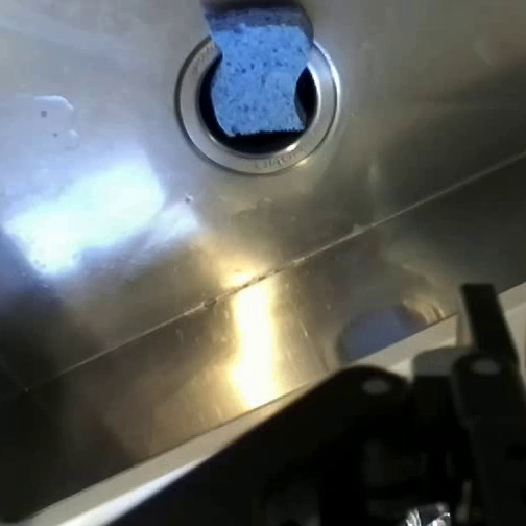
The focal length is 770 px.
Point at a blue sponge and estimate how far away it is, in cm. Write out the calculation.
Position in the image: (259, 79)
Edges: (214, 73), (305, 68)
Size in pixels = √((305 − 214)² + (73 − 68)²) = 91 px
Actual size ≈ 6.4 cm
Distance = focal length × actual size / size in pixels = 770 × 6.4 / 91 = 54.2 cm
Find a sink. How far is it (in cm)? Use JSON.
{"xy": [431, 28], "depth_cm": 56.5}
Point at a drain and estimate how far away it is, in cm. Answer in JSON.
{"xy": [327, 96], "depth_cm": 57.5}
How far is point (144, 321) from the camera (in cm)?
63.9
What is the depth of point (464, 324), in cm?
15.3
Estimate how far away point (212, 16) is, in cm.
52.3
